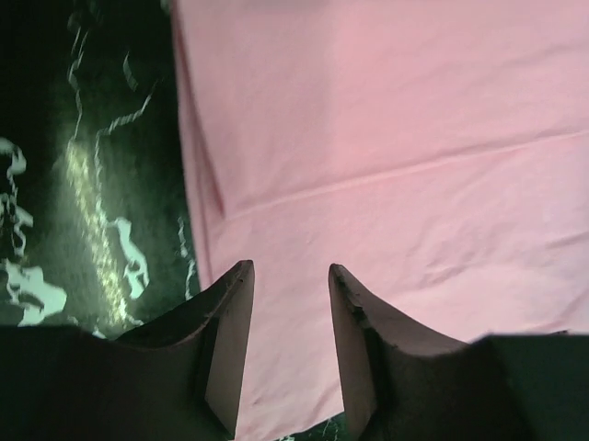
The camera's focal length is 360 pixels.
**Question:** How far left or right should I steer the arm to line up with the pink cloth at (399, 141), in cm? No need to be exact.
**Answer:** 7 right

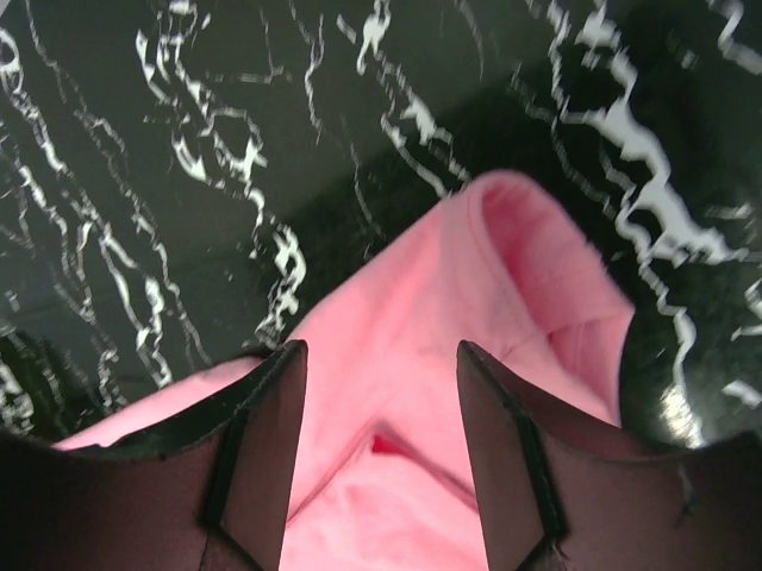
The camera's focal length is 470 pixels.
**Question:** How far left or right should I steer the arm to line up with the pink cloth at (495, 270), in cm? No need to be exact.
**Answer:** 4 right

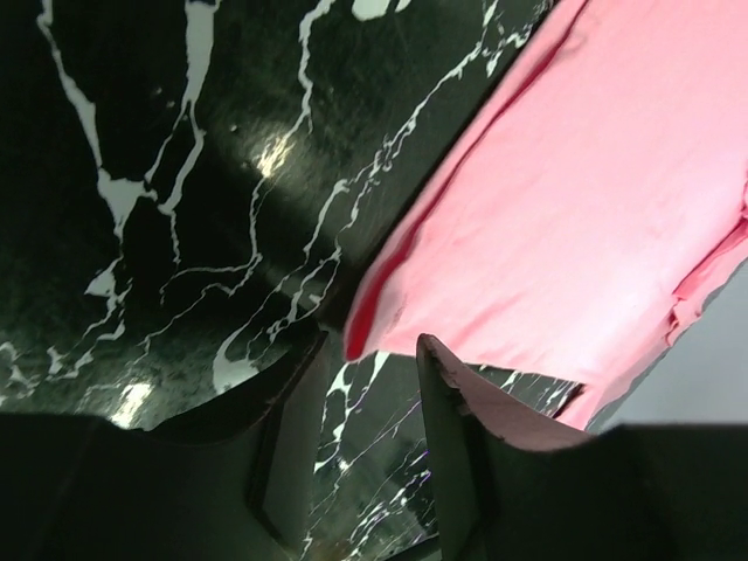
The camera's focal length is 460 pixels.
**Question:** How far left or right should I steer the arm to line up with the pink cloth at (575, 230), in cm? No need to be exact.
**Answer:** 10 right

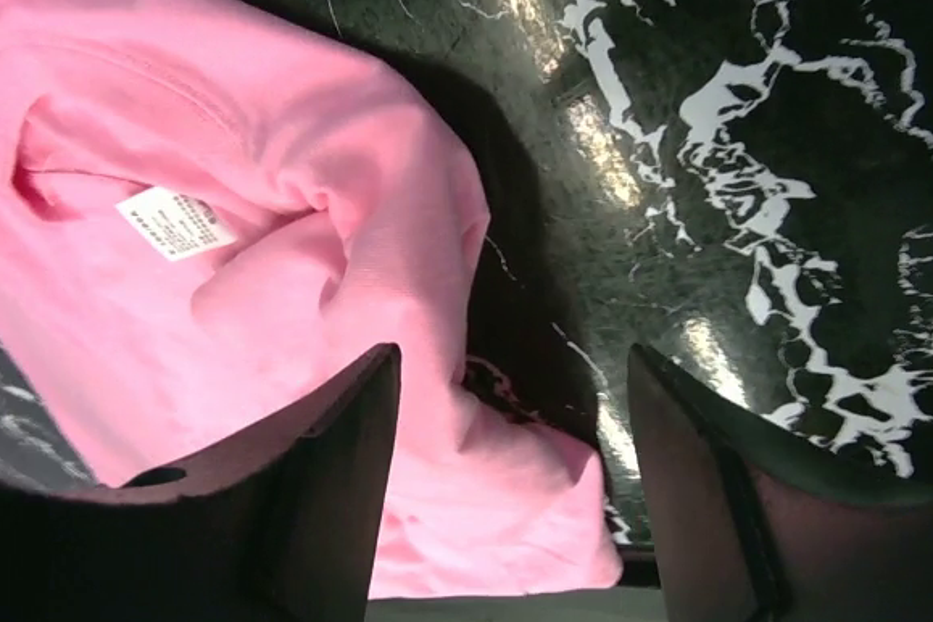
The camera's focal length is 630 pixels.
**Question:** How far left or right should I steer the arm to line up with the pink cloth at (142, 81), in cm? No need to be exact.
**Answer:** 12 left

